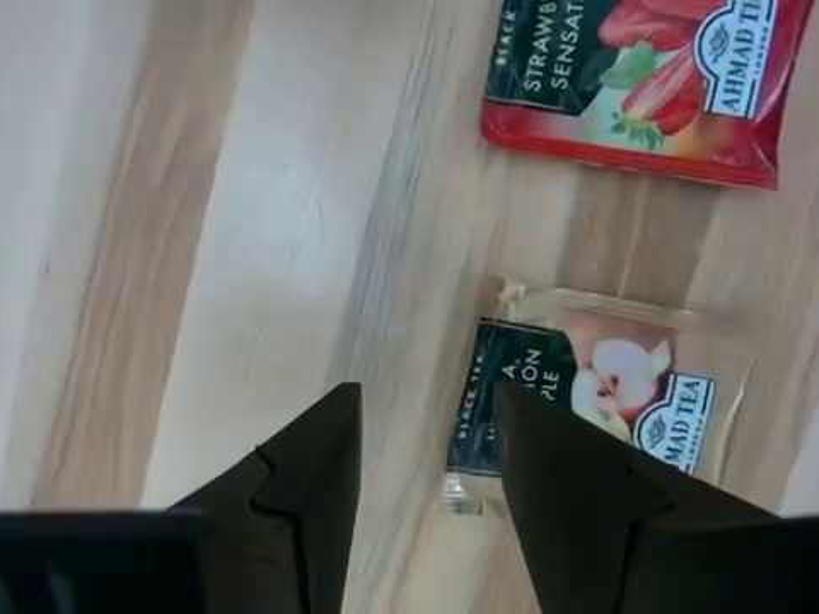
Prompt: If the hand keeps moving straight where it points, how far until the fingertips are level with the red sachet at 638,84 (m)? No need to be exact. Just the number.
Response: 0.05

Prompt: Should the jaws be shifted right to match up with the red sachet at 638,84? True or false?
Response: true

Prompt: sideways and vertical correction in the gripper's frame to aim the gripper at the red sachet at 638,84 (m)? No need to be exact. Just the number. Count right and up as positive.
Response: 0.05, 0.06

